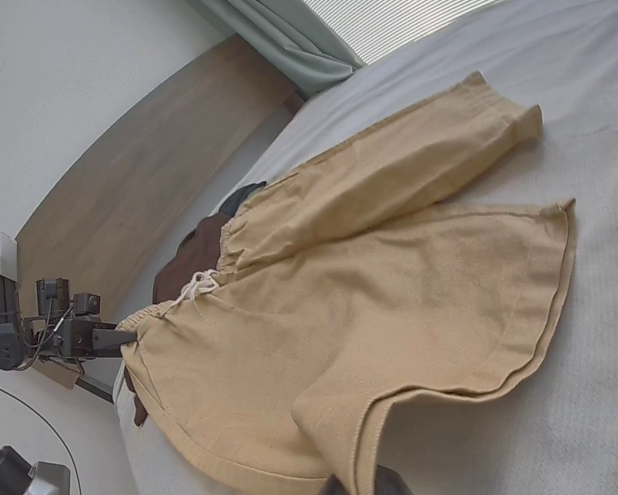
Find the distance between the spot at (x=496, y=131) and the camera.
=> 20.4 centimetres
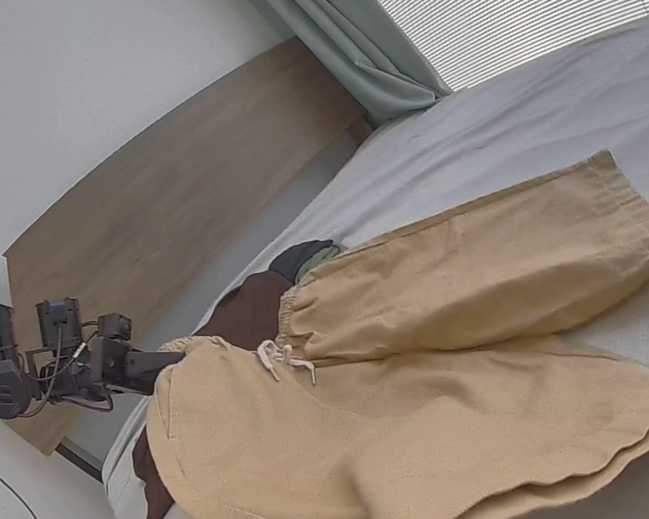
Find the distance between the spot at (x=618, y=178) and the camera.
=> 34.0 centimetres
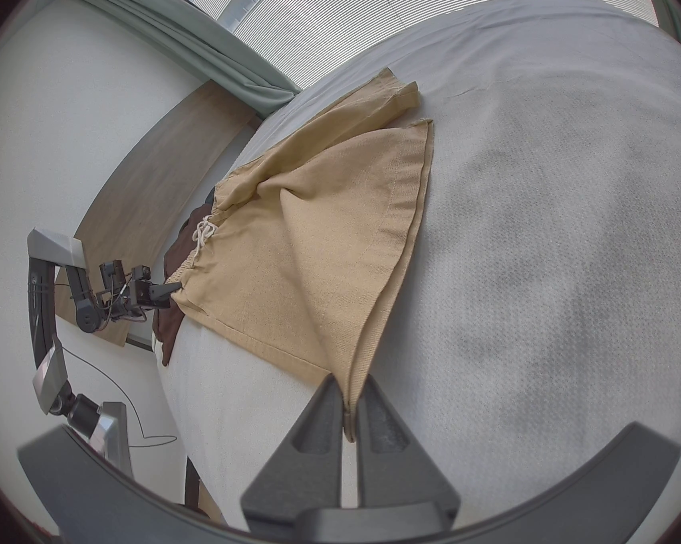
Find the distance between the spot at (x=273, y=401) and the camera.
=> 13.6 centimetres
